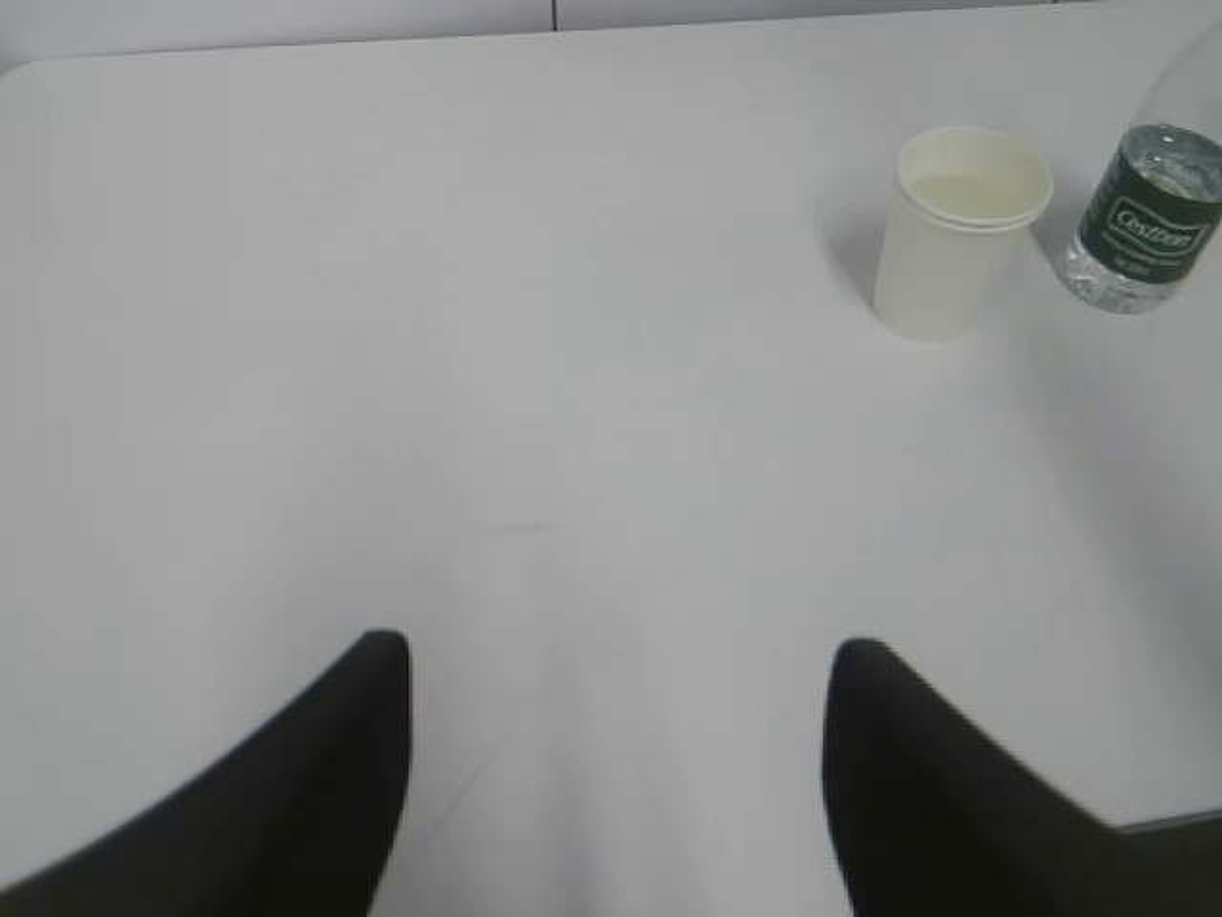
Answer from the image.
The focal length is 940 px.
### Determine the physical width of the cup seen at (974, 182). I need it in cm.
6.0 centimeters

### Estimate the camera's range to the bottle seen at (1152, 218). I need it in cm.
45.7 centimeters

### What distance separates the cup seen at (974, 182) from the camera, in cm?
47.2 centimeters

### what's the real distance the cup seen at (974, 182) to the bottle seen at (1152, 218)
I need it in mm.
84 millimeters

